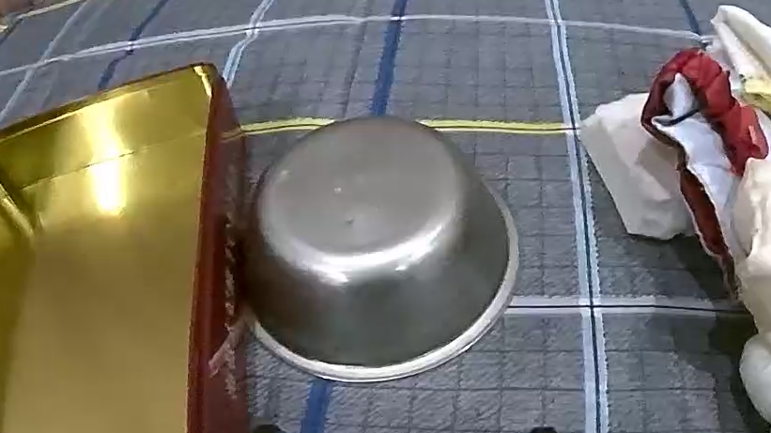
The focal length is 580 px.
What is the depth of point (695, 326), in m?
0.22
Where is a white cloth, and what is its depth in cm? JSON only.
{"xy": [635, 162], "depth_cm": 23.5}
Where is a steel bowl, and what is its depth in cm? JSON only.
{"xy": [378, 243], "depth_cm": 20.7}
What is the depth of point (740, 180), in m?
0.20
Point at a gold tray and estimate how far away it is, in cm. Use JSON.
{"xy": [61, 388], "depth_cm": 22.8}
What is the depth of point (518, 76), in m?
0.32
